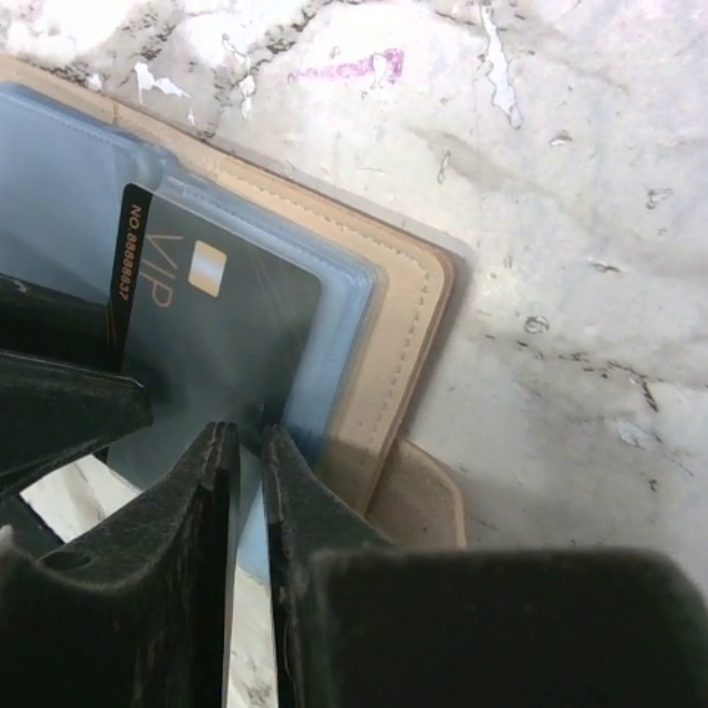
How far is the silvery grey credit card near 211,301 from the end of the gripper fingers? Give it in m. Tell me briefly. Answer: Straight-line range from the fingertips to the silvery grey credit card near 211,301: 0.033 m.
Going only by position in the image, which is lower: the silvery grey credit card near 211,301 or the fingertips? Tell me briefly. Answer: The fingertips are lower in the image.
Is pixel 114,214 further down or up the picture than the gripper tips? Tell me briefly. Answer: Pixel 114,214 is further up in the picture.
